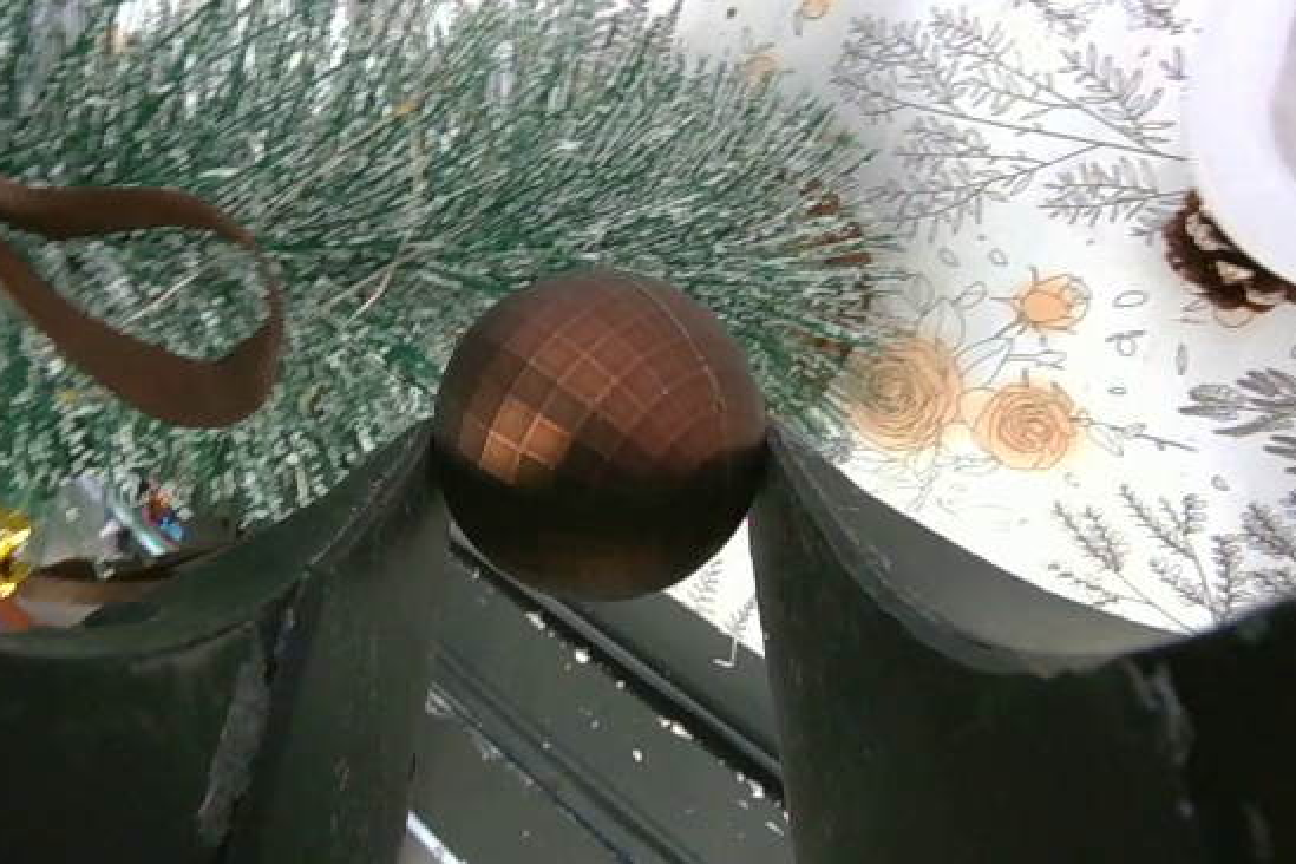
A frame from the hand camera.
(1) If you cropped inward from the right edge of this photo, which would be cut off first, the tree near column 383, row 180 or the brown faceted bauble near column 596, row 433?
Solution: The brown faceted bauble
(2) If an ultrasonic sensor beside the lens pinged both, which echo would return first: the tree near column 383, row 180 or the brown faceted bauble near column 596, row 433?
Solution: The brown faceted bauble
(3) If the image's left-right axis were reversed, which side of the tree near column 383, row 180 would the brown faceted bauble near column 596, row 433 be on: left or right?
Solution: Left
